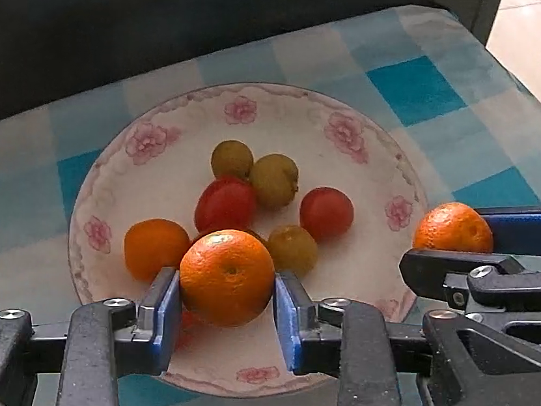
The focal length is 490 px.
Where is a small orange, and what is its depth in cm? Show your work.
Position in the image: (228, 270)
Opposite edges: (227, 229), (227, 326)
Span in pixels = 326 - 229 = 97 px
Real span ≈ 3.0 cm
Depth = focal length × real span / span in pixels = 490 × 3.0 / 97 = 15.2 cm
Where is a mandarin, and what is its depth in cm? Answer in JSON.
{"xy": [452, 227], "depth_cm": 16.7}
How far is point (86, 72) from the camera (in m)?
0.324
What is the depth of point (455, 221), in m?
0.167
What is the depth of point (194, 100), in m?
0.292
